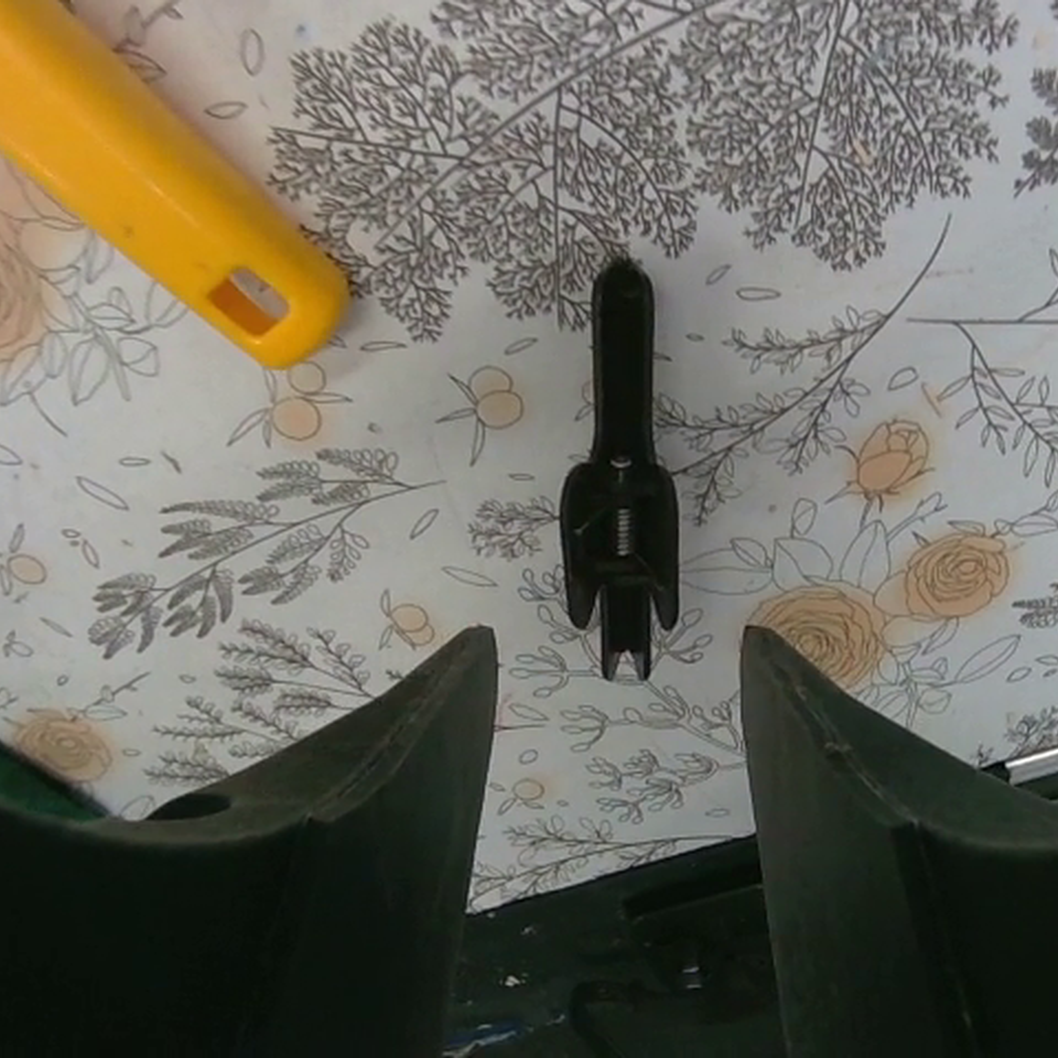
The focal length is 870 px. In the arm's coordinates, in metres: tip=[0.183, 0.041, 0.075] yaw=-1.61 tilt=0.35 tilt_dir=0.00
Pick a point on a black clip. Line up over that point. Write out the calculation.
Black clip: at (618, 497)
Going straight down, the gripper lands at: (623, 556)
Offset right in the picture ≈ -0.001 m
Offset up in the picture ≈ 0.011 m
Picture right, in the arm's axes = (cos(yaw), sin(yaw)) = (cos(-1.61), sin(-1.61)) = (-0.039, -0.999)
Picture up, in the arm's axes = (-sin(yaw), cos(yaw)) = (0.999, -0.039)
Move = offset right × picture right + offset up × picture up = -0.001 × (-0.039, -0.999) + 0.011 × (0.999, -0.039) = (0.011, 0.001) m
New position = tip + move = (0.183, 0.041) + (0.011, 0.001) = (0.194, 0.042) m
Distance to move = √(0.011² + 0.001²) = 0.011 m
Lined up already (within 0.02 m)? 0.011 < 0.02, so yes
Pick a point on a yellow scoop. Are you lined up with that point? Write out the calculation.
Yellow scoop: at (16, 67)
Going straight down, the gripper lands at: (623, 556)
Offset right in the picture ≈ -0.095 m
Offset up in the picture ≈ 0.088 m
Picture right, in the arm's axes = (cos(yaw), sin(yaw)) = (cos(-1.61), sin(-1.61)) = (-0.039, -0.999)
Picture up, in the arm's axes = (-sin(yaw), cos(yaw)) = (0.999, -0.039)
Move = offset right × picture right + offset up × picture up = -0.095 × (-0.039, -0.999) + 0.088 × (0.999, -0.039) = (0.092, 0.091) m
New position = tip + move = (0.183, 0.041) + (0.092, 0.091) = (0.275, 0.132) m
Distance to move = √(0.092² + 0.091²) = 0.129 m
Lined up (within 0.02 m)? 0.129 ≥ 0.02, so no
